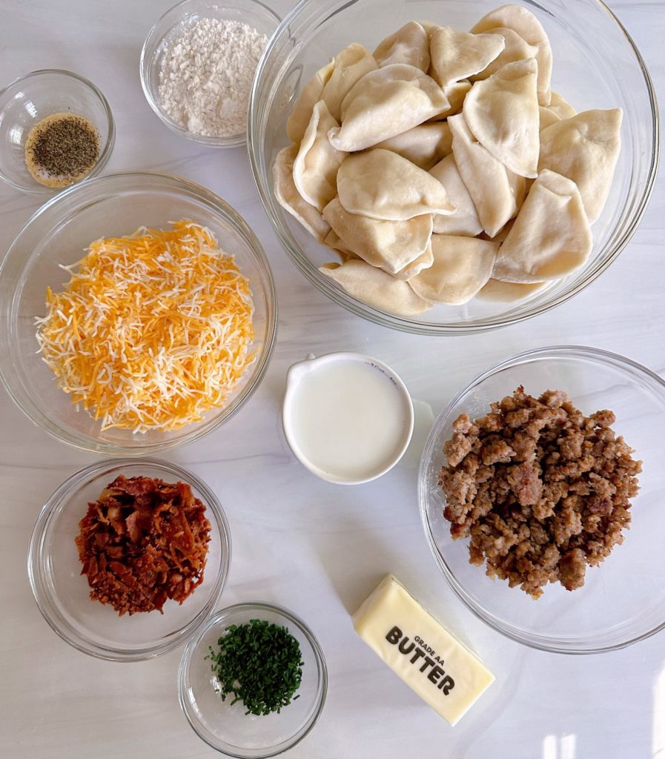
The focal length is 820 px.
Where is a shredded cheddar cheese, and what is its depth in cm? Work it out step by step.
Pixel: (150, 328)
Edges: (59, 386), (239, 271)
Span in the image = √((239 - 59)² + (386 - 271)²) = 214 px
True span ≈ 10.8 cm
Distance = focal length × true span / span in the image = 820 × 10.8 / 214 = 41.4 cm
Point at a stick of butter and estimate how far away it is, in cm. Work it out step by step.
Pixel: (421, 651)
Edges: (368, 597), (473, 702)
Span in the image = √((473 - 368)² + (702 - 597)²) = 148 px
True span ≈ 8.1 cm
Distance = focal length × true span / span in the image = 820 × 8.1 / 148 = 44.9 cm
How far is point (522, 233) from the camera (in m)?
0.38
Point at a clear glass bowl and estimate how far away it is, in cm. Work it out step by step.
Pixel: (75, 588)
Edges: (53, 495), (180, 643)
Span in the image = √((180 - 53)² + (643 - 495)²) = 195 px
True span ≈ 11.1 cm
Distance = focal length × true span / span in the image = 820 × 11.1 / 195 = 46.7 cm
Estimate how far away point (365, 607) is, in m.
0.46
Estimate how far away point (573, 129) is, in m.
0.38
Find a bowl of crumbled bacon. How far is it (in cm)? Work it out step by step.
Pixel: (128, 557)
Edges: (63, 637), (196, 478)
Span in the image = √((196 - 63)² + (637 - 478)²) = 207 px
True span ≈ 11.5 cm
Distance = focal length × true span / span in the image = 820 × 11.5 / 207 = 45.6 cm
